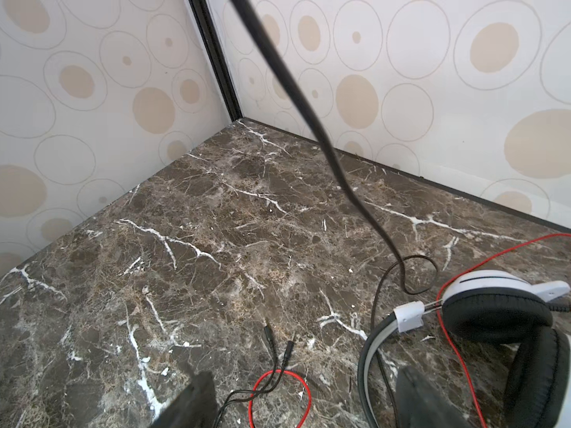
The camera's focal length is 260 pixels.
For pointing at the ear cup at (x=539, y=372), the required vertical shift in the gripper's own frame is down.
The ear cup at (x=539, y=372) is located 0.246 m from the end effector's fingertips.
